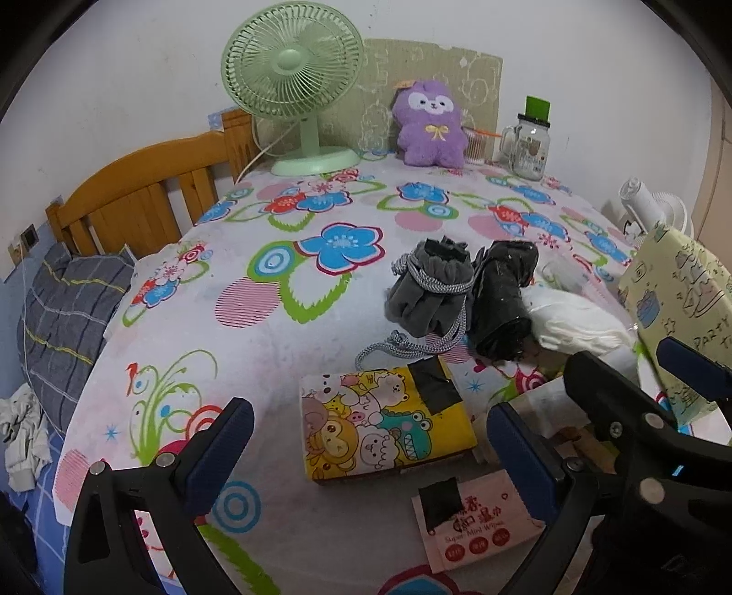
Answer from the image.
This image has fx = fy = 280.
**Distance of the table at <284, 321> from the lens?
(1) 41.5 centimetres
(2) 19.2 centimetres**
(2) 19.2 centimetres

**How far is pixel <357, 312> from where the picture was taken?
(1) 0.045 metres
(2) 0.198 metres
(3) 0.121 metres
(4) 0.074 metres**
(2) 0.198 metres

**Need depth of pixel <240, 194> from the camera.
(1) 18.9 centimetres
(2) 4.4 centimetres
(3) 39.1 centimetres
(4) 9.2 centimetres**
(3) 39.1 centimetres

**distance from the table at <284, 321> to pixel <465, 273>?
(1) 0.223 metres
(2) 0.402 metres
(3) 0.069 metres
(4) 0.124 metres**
(4) 0.124 metres

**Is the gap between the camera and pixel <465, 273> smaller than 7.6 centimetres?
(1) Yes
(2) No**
(2) No

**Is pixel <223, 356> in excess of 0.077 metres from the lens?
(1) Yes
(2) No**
(1) Yes

